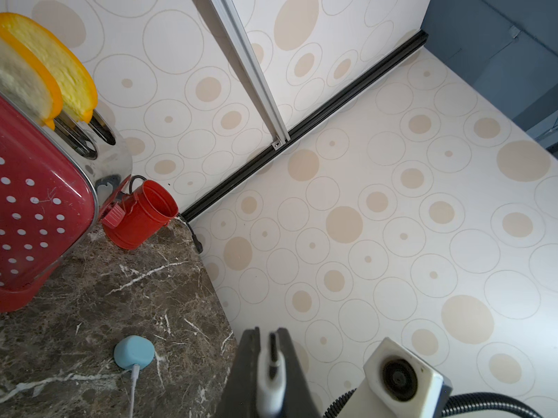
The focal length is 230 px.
Which has the lower depth value, the point at (36, 71) or the point at (271, 272)?
The point at (36, 71).

The point at (400, 223) further away than the point at (49, 381)?
Yes.

Order the point at (1, 373) and the point at (495, 287) by distance to the camera: which is closest?
The point at (1, 373).

How far is the point at (62, 36) from me, looking through this camera?
About 32.3 centimetres.

